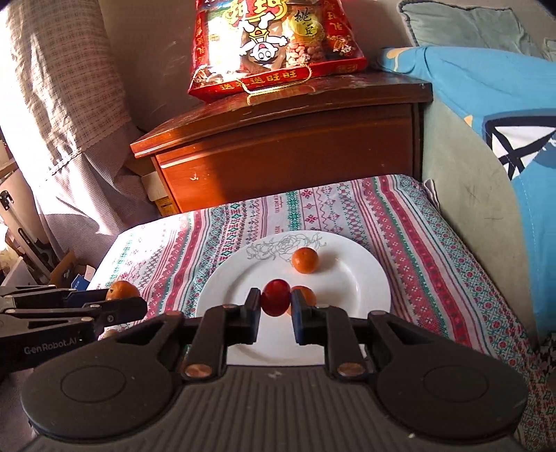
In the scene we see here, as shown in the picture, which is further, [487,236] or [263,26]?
[263,26]

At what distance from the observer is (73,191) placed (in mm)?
501

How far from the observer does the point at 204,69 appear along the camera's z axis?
0.487 metres

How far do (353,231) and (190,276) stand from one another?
0.750ft

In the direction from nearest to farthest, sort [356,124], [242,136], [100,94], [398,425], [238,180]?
[398,425] → [356,124] → [242,136] → [238,180] → [100,94]

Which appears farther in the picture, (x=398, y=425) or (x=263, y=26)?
(x=263, y=26)

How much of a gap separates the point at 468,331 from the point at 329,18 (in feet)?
1.859

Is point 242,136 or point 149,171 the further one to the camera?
point 149,171

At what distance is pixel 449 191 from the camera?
0.302 meters

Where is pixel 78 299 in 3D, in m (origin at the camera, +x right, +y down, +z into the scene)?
(-0.169, 0.056, 0.170)

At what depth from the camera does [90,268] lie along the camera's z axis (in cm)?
54.3

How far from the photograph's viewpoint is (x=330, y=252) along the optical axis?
0.303 meters

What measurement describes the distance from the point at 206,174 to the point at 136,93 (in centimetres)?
58.1

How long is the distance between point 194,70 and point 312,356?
613 mm

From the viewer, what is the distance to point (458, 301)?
200 mm

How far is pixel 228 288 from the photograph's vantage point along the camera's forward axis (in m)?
0.297

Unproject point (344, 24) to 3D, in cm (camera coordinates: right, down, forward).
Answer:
(14.4, -42.8, 38.6)

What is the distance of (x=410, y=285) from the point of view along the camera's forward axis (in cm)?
24.2

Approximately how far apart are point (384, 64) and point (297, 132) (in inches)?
11.79

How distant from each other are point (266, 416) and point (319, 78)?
1.850ft

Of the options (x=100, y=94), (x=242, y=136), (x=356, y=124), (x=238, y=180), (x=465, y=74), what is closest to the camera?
(x=465, y=74)

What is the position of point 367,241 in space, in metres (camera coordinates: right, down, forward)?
(0.118, 0.010, 0.312)

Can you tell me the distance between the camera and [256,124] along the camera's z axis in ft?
1.189
